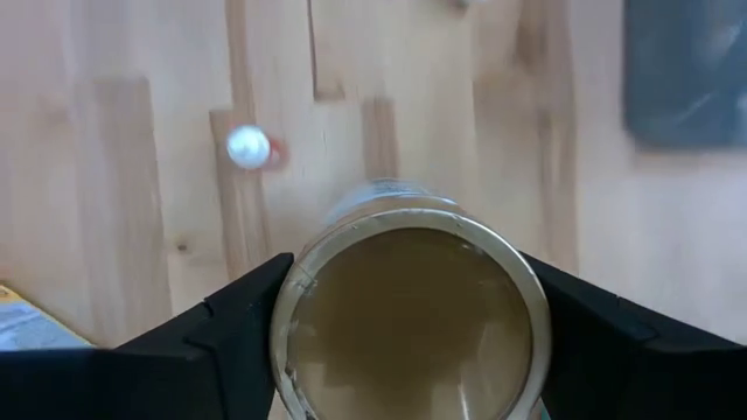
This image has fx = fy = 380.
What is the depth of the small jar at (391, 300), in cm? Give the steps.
Actual size ≈ 5.5 cm
Edge pixels: (277, 300), (545, 300)
Size in the image = 545 − 277 = 268 px
Distance = focal length × actual size ÷ size in the image = 380 × 5.5 ÷ 268 = 7.8 cm
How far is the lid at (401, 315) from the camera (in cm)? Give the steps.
Actual size ≈ 5.7 cm
Edge pixels: (274, 315), (547, 315)
Size in the image = 547 − 274 = 273 px
Distance = focal length × actual size ÷ size in the image = 380 × 5.7 ÷ 273 = 7.9 cm
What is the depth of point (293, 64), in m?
0.20
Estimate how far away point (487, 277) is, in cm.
7.9
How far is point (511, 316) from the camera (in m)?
0.08
